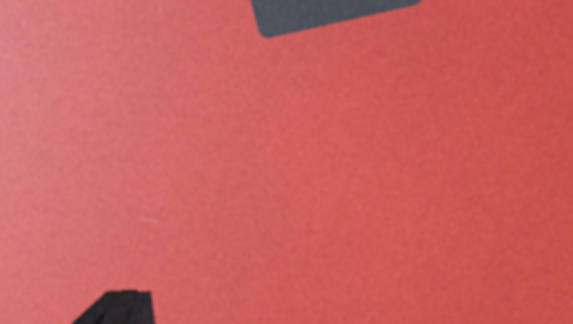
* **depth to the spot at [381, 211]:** 13.6in
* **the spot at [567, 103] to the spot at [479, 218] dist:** 2.0in
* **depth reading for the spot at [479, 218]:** 13.6in
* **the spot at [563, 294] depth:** 14.1in
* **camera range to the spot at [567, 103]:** 12.9in
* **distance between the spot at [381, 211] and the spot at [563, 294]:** 3.1in
